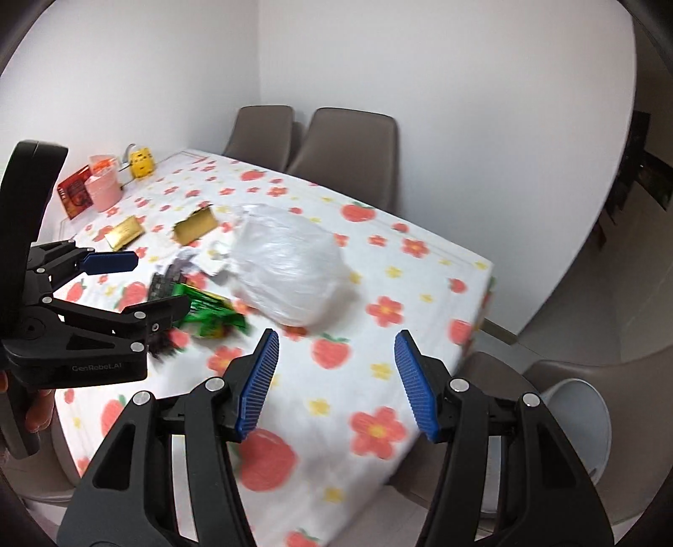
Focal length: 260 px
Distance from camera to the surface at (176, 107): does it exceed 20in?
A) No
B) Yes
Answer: B)
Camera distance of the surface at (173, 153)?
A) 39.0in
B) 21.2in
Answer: A)
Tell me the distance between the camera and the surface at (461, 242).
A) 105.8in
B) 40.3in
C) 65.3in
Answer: B)
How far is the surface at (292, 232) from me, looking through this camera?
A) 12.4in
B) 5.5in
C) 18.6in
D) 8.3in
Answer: A)
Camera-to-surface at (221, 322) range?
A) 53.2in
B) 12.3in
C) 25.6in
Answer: B)
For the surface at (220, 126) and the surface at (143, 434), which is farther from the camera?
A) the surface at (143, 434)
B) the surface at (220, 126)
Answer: B)
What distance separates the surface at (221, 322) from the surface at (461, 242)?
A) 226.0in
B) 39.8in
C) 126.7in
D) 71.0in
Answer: B)
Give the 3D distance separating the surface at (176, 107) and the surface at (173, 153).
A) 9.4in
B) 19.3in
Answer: A)
